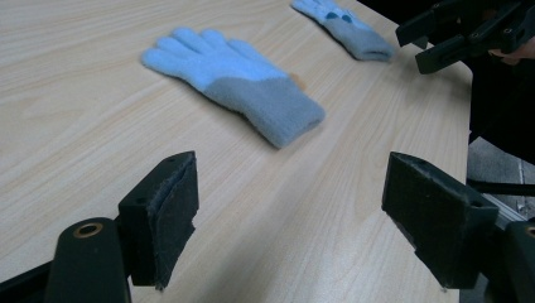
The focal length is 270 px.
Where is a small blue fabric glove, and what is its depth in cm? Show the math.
Location: (217, 63)
Edge pixels: (168, 37), (313, 126)
Span in pixels = √((313 - 168)² + (126 - 37)²) = 170 px
Actual span ≈ 13.1 cm
Depth = focal length × actual span / span in pixels = 270 × 13.1 / 170 = 20.8 cm
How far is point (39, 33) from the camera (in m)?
0.18
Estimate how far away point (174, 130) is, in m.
0.17
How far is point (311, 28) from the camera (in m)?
0.31
